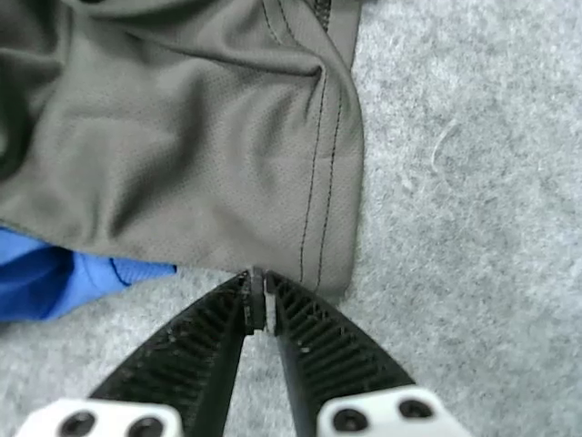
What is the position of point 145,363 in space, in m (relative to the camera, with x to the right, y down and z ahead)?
(-0.029, 0.032, 0.088)

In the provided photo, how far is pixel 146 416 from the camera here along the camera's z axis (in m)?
0.071

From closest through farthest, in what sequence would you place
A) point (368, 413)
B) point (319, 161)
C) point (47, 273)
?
point (368, 413) < point (47, 273) < point (319, 161)

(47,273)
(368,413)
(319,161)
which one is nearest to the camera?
(368,413)

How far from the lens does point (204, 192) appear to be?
0.447 feet

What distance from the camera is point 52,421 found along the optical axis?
70 mm

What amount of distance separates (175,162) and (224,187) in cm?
1.7

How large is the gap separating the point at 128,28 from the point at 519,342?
0.174 meters

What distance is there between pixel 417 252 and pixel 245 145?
0.240 ft

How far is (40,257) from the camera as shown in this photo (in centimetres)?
11.7

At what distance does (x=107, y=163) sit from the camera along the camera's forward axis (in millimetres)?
124

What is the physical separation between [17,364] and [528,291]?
0.182 metres

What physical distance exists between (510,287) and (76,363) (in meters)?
0.155

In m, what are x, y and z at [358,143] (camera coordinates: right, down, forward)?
(0.029, -0.025, 0.151)

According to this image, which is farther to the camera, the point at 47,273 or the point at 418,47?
the point at 418,47

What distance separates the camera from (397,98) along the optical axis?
0.155 m

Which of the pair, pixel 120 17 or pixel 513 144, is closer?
pixel 120 17

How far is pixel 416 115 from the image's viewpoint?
0.509ft

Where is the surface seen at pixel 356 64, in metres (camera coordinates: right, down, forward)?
(0.028, -0.055, 0.155)

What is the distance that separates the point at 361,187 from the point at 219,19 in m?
0.076

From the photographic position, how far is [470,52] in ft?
0.522

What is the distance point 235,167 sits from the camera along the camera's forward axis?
140 mm
